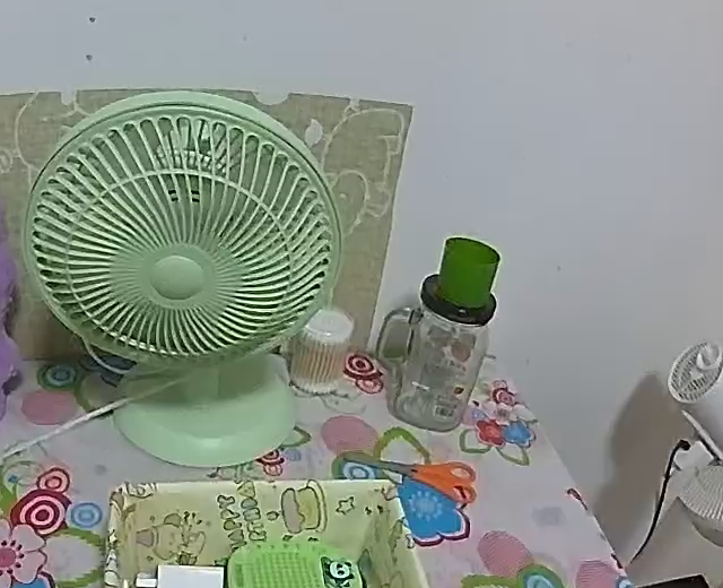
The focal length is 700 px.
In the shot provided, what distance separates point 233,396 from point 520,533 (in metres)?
0.30

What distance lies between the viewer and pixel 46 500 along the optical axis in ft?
1.69

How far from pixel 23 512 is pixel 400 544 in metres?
0.31

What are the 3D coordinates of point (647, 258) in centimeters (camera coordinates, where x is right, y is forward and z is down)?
(38.5, 87.7, -6.5)

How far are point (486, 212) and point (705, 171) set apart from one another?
0.34 meters

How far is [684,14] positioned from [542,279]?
1.248 ft

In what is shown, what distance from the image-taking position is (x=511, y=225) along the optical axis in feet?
2.59

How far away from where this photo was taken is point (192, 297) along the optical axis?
1.498ft

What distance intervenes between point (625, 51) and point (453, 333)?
0.39 meters

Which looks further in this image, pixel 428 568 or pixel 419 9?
pixel 419 9

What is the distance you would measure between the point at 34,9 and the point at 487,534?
0.60m

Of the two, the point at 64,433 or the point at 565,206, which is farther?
the point at 565,206

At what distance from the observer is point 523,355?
2.939 ft

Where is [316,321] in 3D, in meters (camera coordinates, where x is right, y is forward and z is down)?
(-0.045, 0.696, 0.028)

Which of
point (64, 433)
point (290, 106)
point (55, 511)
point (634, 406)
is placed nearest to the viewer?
point (55, 511)

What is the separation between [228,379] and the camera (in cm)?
66.4

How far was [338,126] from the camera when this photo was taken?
26.34 inches

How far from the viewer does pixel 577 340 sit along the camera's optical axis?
0.91 meters

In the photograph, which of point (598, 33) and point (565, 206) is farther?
point (565, 206)

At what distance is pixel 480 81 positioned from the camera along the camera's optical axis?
0.69 meters

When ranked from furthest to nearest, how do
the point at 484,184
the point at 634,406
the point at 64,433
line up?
1. the point at 634,406
2. the point at 484,184
3. the point at 64,433

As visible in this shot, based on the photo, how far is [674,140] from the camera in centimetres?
79.3

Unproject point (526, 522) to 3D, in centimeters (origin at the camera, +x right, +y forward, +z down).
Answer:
(16.1, 61.0, 20.1)
